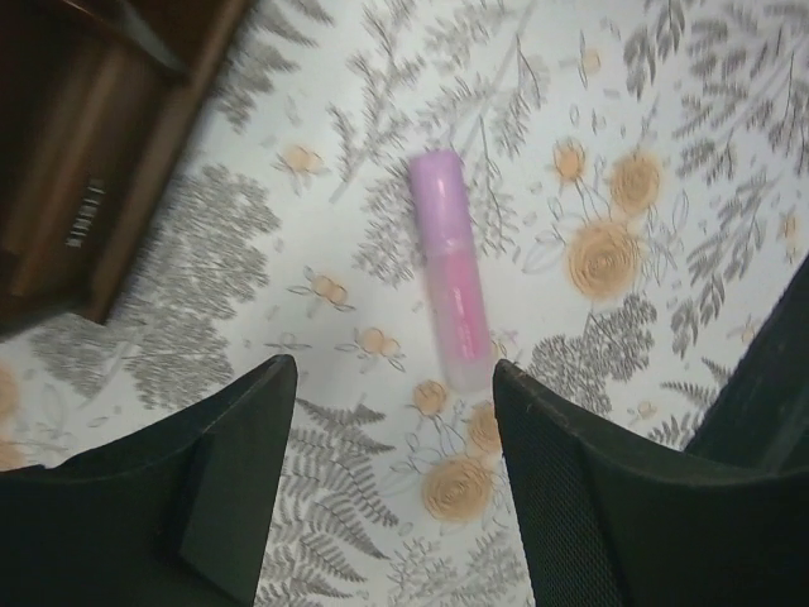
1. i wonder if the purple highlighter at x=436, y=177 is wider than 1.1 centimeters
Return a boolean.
true
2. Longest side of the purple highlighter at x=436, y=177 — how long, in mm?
Around 117 millimeters, longest side.
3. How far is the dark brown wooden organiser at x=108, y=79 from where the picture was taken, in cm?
That's 16.0 centimeters.
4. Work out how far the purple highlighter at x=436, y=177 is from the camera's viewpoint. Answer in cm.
The camera is 22.1 centimeters from the purple highlighter at x=436, y=177.
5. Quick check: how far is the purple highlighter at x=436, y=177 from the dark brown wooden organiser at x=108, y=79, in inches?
5.1 inches
